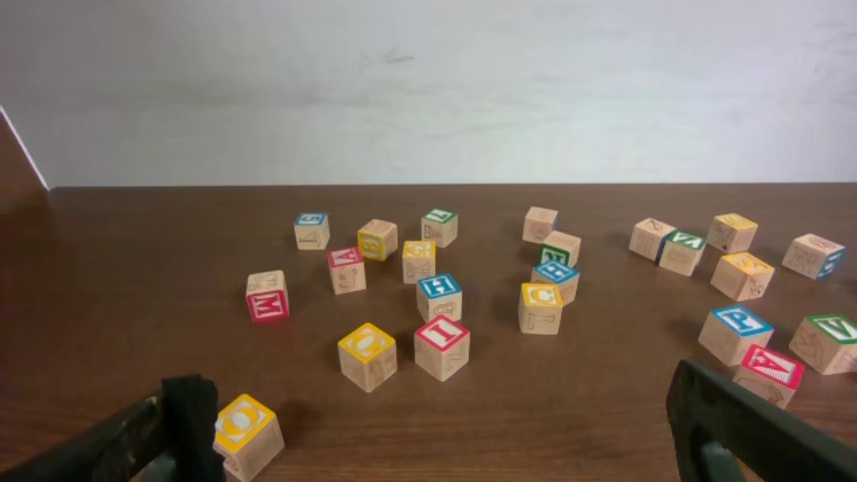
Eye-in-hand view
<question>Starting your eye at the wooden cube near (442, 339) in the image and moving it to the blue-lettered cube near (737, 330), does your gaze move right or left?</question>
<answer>right</answer>
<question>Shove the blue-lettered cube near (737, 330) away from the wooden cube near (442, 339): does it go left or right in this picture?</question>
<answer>right</answer>
